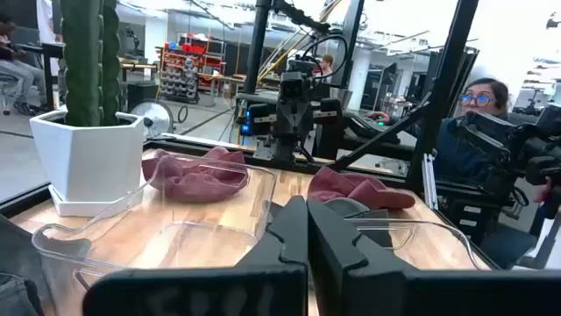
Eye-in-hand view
point column 102, row 145 depth (from camera) (millimetres)	410
can see the white pot	yes
point column 280, row 241 range from camera (millimetres)	70
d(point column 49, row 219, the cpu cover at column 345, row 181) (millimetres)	not found
